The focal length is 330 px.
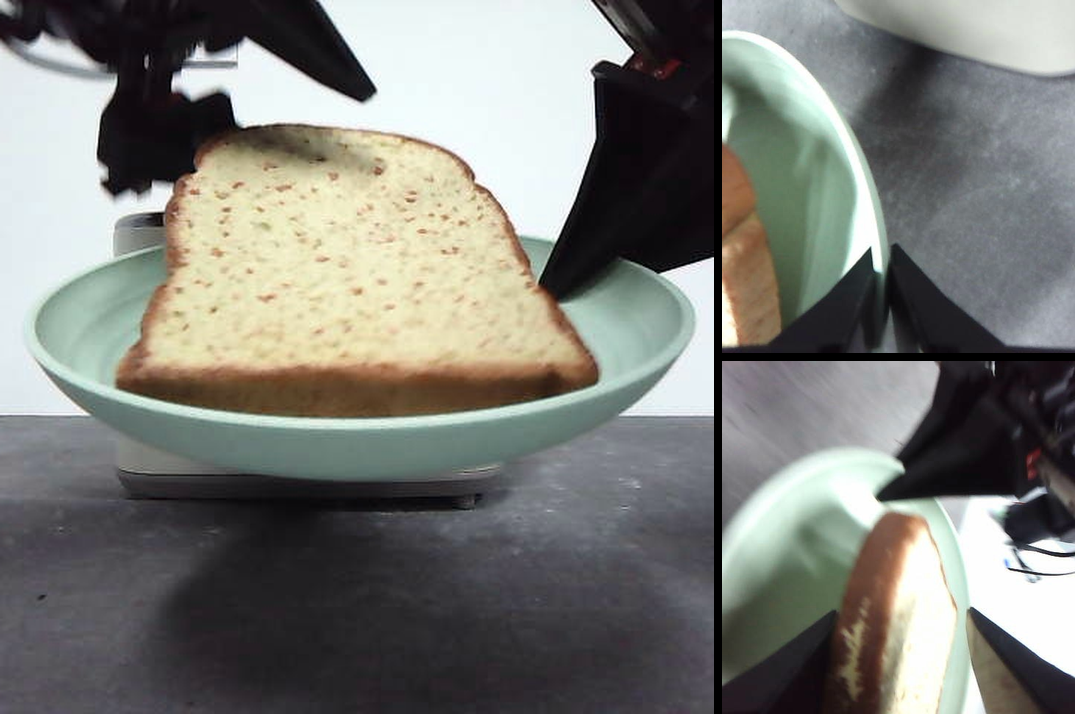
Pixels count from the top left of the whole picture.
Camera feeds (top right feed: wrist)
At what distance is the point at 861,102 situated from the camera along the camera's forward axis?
0.298 meters

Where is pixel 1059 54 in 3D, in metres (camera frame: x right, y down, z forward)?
(0.094, -0.072, 0.200)

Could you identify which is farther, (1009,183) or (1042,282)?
(1009,183)

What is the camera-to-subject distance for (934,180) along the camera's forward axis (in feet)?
0.801

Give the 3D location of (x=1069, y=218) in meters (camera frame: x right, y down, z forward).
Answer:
(0.105, 0.026, 0.211)

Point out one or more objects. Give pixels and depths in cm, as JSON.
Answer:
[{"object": "grey table", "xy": [995, 221], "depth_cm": 22.5}]

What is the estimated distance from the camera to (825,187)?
17.5cm

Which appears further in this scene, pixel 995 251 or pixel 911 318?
pixel 995 251

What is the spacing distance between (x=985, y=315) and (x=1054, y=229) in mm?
69

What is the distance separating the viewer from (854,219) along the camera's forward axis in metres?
0.151

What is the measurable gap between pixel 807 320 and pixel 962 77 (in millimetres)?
233

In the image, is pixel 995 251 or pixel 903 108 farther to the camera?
pixel 903 108

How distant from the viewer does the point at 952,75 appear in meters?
0.269

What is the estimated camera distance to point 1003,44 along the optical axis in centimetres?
21.2

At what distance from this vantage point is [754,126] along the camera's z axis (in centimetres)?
19.1

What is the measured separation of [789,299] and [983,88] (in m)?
0.200

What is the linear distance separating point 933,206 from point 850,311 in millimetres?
166

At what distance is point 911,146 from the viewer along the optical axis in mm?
262
